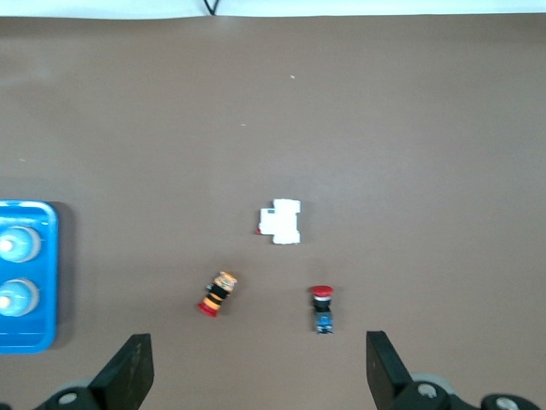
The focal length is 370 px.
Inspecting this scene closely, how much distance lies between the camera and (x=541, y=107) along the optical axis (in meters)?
0.66

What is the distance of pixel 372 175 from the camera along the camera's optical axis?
66.5 centimetres

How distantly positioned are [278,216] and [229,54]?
312 millimetres

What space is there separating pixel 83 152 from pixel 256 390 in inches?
21.12

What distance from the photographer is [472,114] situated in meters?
0.66

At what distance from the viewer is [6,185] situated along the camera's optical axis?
666 mm

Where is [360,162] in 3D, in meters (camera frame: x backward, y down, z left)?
(-0.665, -0.079, -0.161)

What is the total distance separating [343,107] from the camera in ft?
2.19

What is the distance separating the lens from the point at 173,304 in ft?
2.18

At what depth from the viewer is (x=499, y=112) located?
66.4 centimetres

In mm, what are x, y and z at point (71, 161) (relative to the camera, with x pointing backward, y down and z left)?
(-666, -79, 364)

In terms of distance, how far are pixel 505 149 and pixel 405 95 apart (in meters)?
0.21

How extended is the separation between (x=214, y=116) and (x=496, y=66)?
53.4 cm

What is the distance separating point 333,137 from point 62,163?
0.49 meters

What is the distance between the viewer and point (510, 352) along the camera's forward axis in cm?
66.2

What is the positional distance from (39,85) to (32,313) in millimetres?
414

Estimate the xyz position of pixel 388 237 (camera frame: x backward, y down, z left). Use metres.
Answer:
(-0.664, 0.060, -0.213)

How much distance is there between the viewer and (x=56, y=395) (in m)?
0.10
